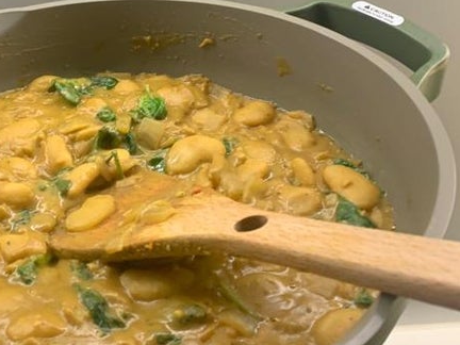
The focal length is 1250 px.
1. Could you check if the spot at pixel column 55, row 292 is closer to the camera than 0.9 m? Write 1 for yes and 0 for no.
1
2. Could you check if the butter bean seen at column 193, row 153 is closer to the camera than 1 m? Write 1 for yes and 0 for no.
1
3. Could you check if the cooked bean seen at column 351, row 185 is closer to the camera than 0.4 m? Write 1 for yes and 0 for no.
0
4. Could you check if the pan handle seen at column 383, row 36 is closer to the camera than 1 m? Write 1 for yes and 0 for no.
1
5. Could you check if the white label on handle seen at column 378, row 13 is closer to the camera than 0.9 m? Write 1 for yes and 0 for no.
1
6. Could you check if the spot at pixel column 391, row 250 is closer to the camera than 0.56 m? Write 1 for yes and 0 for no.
1
